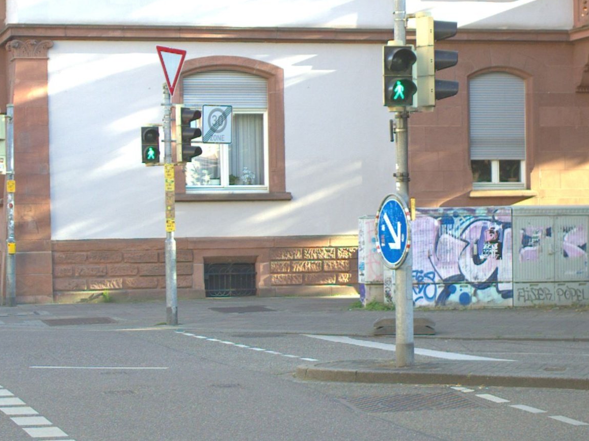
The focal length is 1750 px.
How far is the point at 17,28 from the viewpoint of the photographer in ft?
105

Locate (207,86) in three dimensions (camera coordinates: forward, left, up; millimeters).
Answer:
(31571, 1571, 2417)

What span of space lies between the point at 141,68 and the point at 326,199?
414cm

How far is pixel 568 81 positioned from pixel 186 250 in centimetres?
1028

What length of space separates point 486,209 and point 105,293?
7.13 meters

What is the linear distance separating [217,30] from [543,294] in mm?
7654

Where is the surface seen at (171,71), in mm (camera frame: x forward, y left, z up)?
(31186, 2205, 2654)

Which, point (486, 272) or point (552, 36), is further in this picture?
point (552, 36)

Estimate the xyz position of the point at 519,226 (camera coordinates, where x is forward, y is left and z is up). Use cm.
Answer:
(2811, -360, -10)

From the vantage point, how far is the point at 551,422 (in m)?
12.8

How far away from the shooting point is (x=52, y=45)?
3054 centimetres

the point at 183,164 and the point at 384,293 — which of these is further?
the point at 183,164

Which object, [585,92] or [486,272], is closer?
[486,272]

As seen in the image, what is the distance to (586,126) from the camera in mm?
33143

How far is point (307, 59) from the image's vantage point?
104 ft

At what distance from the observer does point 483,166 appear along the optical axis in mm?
32615

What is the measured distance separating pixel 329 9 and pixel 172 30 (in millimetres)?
3009

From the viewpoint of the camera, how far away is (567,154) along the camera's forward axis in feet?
108

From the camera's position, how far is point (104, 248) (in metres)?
30.7

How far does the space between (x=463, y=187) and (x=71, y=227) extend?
7.33 m

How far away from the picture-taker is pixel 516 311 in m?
27.2
